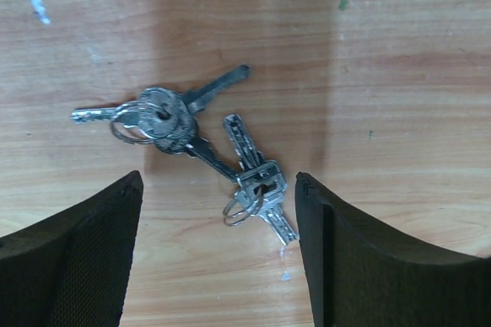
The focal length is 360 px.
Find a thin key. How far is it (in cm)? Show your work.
Position in the image: (196, 99)
Opposite edges: (187, 105), (250, 70)
Apparent size = sqrt((250 - 187)^2 + (105 - 70)^2) = 72 px
Real size ≈ 2.7 cm
Depth = focal length * real size / apparent size = 360 * 2.7 / 72 = 13.5 cm
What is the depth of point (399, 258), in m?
0.064
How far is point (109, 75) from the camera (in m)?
0.138
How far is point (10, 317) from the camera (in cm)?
6.2
